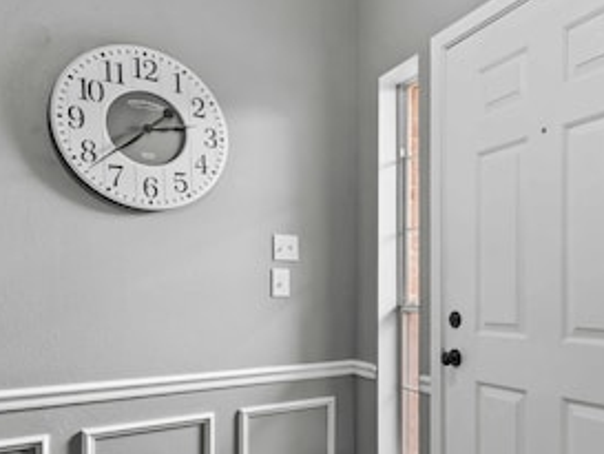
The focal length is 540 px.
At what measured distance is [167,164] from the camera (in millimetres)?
2271

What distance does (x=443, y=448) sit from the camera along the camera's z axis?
1.90 meters

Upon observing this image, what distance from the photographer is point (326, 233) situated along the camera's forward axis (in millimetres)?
2573

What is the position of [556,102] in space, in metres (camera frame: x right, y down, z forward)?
(0.76, -0.36, 1.59)

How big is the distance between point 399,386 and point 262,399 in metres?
0.62

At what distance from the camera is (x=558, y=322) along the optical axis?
149 cm

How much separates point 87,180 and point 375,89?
126cm

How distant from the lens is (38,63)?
85.6 inches

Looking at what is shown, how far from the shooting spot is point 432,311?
6.60 ft

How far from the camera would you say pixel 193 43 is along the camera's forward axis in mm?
2441

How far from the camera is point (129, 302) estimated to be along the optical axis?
217 cm

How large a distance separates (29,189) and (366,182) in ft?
4.35

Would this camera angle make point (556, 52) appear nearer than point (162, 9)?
Yes

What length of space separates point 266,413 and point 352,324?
0.58 meters

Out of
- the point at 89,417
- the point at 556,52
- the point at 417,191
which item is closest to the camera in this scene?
the point at 556,52

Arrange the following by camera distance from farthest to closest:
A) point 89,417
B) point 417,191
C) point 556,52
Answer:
point 417,191 > point 89,417 > point 556,52

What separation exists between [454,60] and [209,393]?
1604mm

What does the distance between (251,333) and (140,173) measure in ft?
2.46

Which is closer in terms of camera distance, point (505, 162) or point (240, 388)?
point (505, 162)

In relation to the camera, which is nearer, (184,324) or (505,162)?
(505,162)

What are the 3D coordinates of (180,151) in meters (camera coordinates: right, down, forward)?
(-0.44, -0.26, 2.31)

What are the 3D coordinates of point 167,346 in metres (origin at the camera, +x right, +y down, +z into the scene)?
(-0.51, 0.49, 2.21)

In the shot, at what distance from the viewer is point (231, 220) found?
2389 millimetres
